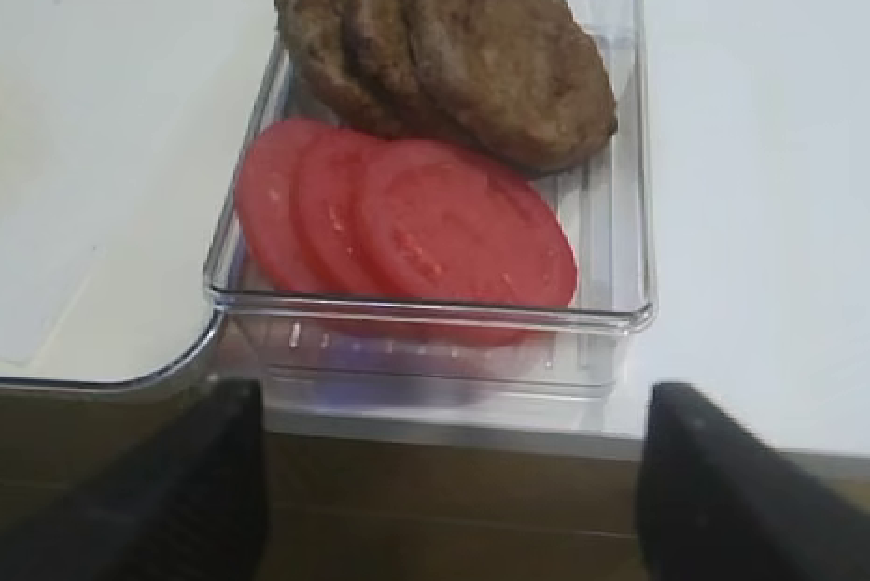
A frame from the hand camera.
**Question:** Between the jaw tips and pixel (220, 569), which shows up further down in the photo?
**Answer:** Pixel (220, 569)

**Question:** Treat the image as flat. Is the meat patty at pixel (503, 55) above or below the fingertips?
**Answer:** Above

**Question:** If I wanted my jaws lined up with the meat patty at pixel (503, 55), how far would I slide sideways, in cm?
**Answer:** 1.8 centimetres right

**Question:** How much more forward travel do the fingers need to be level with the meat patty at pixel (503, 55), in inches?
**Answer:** About 8.8 inches

